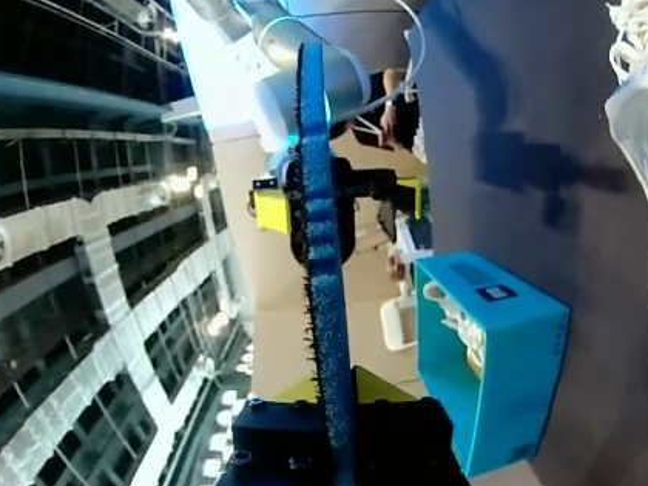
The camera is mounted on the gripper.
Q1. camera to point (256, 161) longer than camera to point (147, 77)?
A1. No

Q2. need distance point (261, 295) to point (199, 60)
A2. 6.4 ft

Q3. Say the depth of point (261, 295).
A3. 9.2 ft

